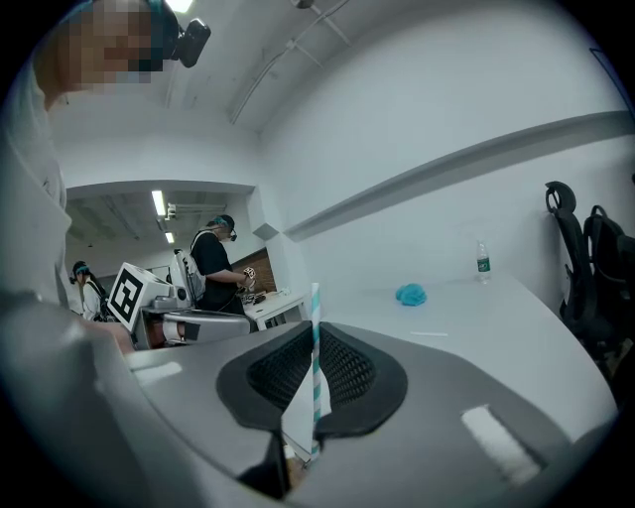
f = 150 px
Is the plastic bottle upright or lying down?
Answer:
The plastic bottle is standing upright.
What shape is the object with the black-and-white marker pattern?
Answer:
It is shaped like a cube.
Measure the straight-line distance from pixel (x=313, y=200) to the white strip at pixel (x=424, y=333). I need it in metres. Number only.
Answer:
1.27
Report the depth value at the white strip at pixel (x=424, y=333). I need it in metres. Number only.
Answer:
0.41
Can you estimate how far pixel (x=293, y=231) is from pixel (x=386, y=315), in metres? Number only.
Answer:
1.40
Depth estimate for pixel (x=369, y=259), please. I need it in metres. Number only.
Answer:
1.22
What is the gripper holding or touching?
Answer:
It appears to be holding a striped straw and a white piece of paper-like material between its black jaws.
